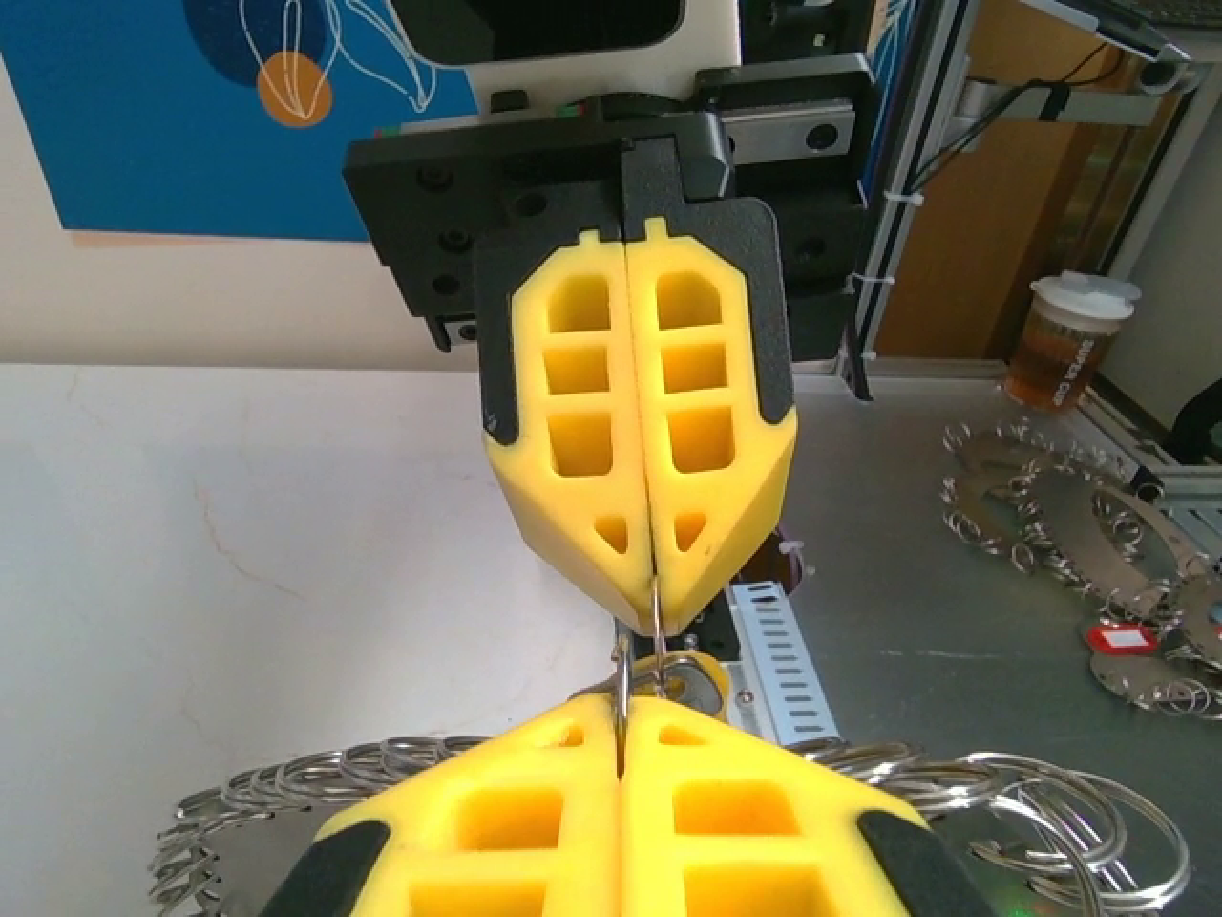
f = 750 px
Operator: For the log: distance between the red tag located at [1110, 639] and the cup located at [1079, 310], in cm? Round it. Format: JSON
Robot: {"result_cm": 36}
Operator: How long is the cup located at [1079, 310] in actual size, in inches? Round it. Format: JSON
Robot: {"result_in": 6}
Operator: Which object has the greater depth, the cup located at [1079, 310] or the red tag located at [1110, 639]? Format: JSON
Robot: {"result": "cup"}
